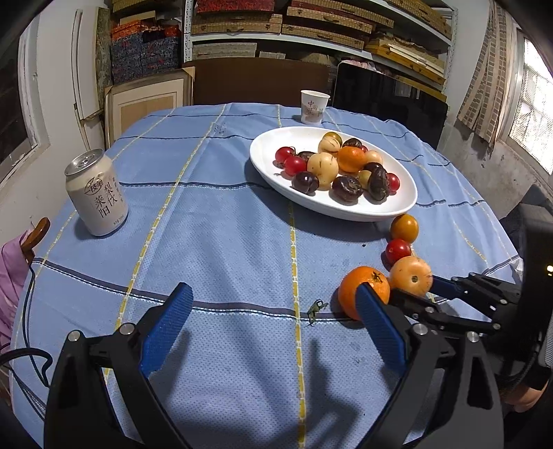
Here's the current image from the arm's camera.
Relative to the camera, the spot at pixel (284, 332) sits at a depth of 15.2 centimeters.
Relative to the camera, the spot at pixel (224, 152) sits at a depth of 33.6 centimeters.
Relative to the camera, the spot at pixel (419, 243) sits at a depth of 23.4 centimeters.
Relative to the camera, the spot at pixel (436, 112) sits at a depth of 108.7 centimeters.
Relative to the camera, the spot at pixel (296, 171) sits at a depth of 26.8 centimeters.
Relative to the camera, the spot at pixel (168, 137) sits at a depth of 37.4 centimeters.
